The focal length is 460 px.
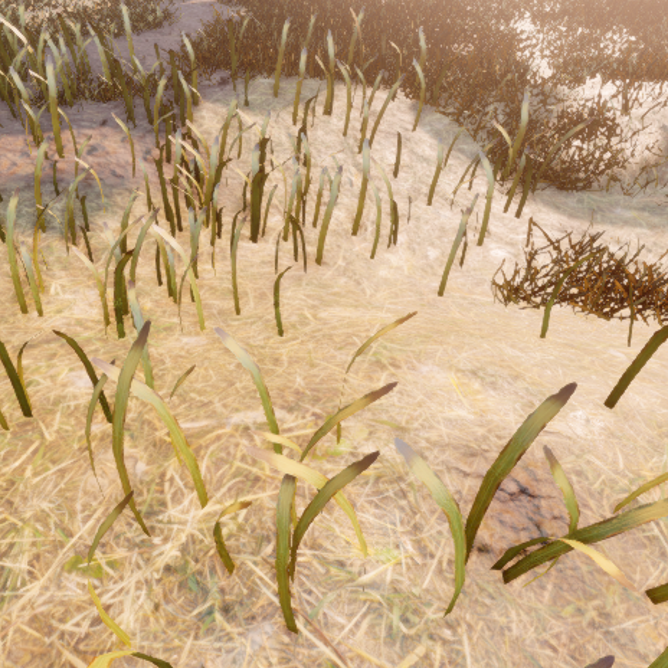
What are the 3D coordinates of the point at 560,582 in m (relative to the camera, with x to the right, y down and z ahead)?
(0.88, 0.98, 1.86)

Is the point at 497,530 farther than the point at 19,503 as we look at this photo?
No

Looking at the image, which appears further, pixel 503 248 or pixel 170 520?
pixel 503 248

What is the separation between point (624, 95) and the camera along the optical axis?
7.52 meters

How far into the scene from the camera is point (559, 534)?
2.01m

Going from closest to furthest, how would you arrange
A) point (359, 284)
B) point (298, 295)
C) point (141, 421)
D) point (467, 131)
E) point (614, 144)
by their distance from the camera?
1. point (141, 421)
2. point (298, 295)
3. point (359, 284)
4. point (614, 144)
5. point (467, 131)

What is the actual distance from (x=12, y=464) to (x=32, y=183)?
4.17 metres

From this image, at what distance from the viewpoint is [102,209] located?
528 centimetres

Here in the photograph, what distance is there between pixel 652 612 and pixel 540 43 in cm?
1264

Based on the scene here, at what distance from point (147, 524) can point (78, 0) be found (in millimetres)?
15307

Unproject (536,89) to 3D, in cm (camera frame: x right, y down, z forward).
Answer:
(323, -394, 782)

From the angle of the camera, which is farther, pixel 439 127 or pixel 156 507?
pixel 439 127

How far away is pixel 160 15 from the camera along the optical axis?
11076mm

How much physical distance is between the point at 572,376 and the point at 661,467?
0.76m

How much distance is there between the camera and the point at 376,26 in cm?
979

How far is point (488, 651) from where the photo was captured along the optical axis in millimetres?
1662

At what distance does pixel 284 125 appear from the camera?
7.13 metres

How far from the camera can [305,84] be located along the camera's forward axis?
7.93 meters

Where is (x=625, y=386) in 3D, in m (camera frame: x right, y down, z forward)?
(1.60, 0.29, 2.67)

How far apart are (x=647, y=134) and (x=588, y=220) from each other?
1680 millimetres

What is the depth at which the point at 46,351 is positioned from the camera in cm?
333

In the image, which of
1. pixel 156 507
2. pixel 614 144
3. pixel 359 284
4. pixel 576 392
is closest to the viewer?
pixel 156 507

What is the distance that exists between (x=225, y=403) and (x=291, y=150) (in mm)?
5181
